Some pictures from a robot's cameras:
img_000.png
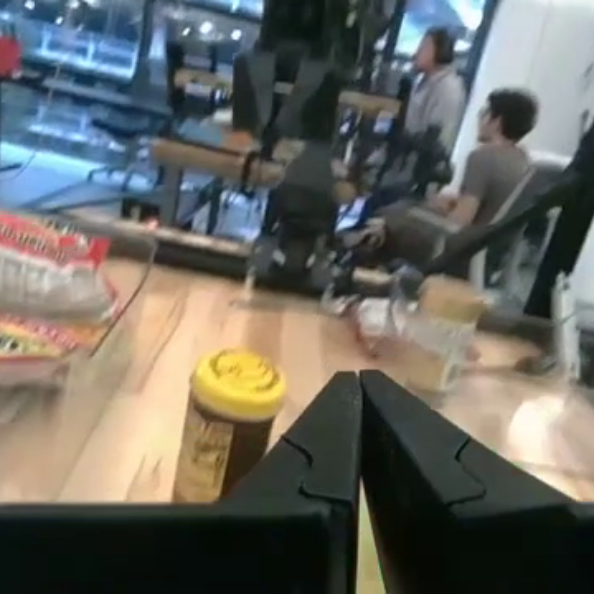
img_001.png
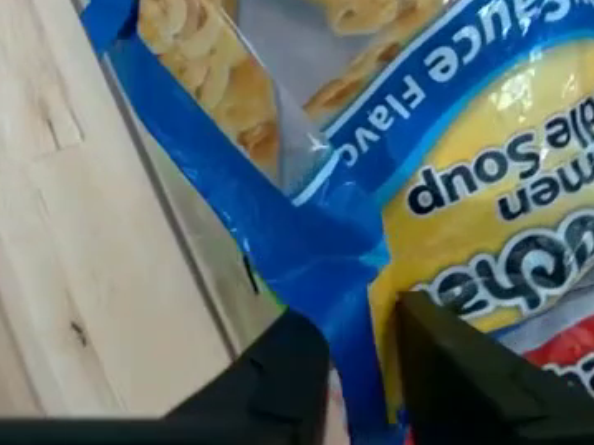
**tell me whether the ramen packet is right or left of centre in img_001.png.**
right

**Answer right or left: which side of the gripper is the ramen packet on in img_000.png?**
left

